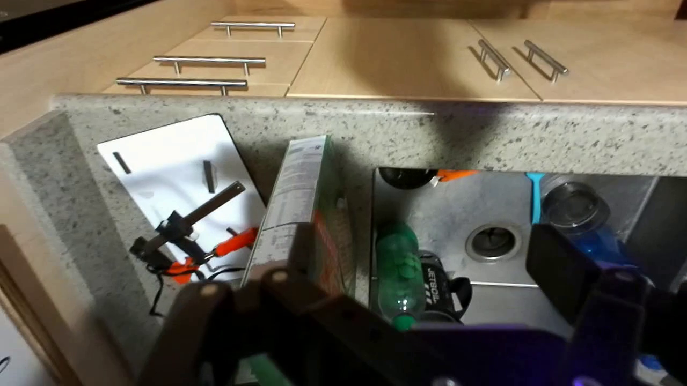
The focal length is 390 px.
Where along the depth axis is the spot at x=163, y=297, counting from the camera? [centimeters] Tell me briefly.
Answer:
Around 74.9 cm.
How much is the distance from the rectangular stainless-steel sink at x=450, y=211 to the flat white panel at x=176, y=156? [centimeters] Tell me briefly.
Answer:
Roughly 51.7 cm.
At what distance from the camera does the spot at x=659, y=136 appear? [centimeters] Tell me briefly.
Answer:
About 52.2 cm from the camera.
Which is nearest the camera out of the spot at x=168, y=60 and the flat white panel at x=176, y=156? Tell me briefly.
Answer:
That's the flat white panel at x=176, y=156.
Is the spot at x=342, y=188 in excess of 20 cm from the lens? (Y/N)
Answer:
Y.
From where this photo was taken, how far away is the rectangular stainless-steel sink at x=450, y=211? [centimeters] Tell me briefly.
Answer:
Estimated at 79.6 cm.
